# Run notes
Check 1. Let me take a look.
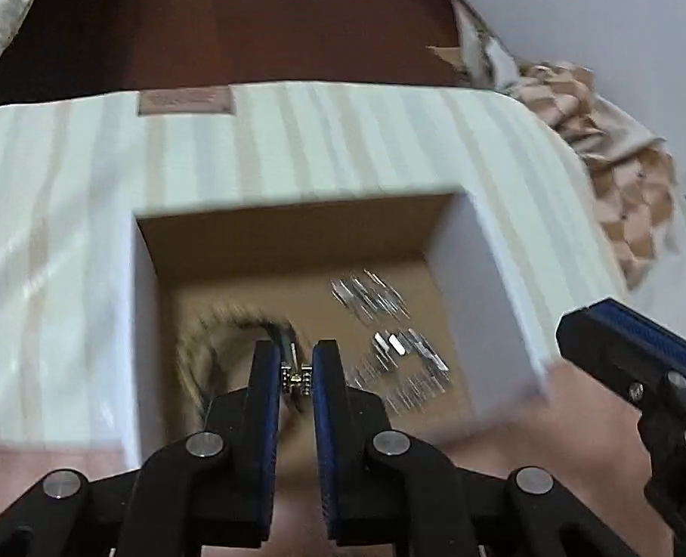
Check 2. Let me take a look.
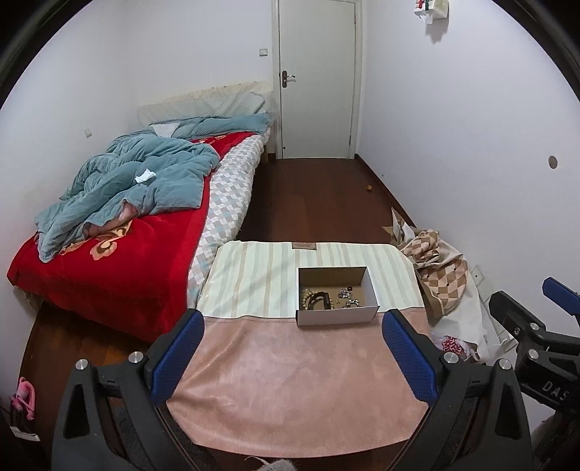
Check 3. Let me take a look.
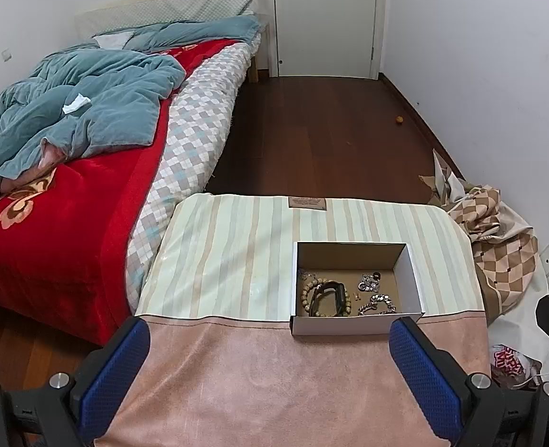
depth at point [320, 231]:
0.533 m.
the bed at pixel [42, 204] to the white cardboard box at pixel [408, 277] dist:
0.786 m.
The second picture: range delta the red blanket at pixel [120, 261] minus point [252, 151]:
-0.812 m.
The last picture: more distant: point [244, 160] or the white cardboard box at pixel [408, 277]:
Point [244, 160].
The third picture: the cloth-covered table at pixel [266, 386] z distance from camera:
0.354 m.
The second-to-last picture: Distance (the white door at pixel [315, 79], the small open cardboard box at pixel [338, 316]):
2.367 m.
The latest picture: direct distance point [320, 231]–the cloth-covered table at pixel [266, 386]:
0.290 m.
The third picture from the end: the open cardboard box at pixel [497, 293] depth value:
0.230 m.
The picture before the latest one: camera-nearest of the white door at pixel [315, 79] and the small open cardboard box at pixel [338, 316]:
The small open cardboard box.
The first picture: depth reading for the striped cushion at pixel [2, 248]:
0.241 m.
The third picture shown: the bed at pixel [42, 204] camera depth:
0.542 m.
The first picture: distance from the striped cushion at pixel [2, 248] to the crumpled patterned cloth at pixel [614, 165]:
0.855 m.
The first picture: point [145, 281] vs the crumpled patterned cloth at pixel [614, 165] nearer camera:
Point [145, 281].
